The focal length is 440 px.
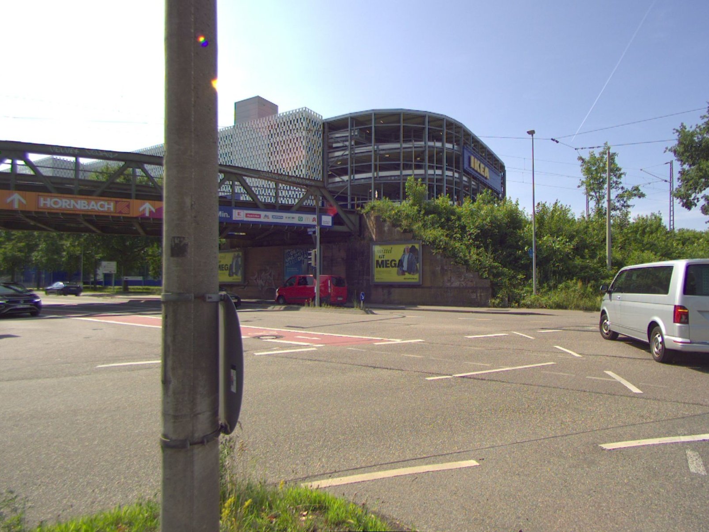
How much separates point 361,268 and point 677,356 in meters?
23.7

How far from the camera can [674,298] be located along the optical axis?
7.40 meters

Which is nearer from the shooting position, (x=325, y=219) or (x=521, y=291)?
(x=521, y=291)

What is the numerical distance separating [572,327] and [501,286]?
41.1ft

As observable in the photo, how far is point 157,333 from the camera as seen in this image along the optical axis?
12854mm

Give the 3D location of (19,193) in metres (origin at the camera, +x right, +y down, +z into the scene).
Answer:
(-18.22, -3.81, 24.87)

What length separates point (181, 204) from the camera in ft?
5.78

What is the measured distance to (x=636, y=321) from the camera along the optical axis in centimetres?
915

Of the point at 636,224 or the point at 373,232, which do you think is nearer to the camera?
the point at 373,232

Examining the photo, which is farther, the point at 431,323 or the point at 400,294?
the point at 400,294

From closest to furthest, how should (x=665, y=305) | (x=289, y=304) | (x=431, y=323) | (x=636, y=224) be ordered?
1. (x=665, y=305)
2. (x=431, y=323)
3. (x=289, y=304)
4. (x=636, y=224)

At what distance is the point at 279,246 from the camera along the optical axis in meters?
35.7

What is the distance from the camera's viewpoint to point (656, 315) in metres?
8.16

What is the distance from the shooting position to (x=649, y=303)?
8.30 metres

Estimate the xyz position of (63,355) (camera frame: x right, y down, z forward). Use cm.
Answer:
(-601, 179, 936)

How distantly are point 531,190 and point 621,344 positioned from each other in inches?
695

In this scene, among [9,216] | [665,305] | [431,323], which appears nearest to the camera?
[665,305]

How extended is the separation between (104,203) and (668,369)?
2811 cm

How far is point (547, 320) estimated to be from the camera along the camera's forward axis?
16115 mm

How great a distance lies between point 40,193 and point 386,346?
2417 cm

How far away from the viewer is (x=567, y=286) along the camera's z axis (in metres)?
25.2

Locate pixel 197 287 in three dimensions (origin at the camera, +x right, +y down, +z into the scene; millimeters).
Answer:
(-624, 80, 1775)

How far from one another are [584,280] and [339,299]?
50.0 feet
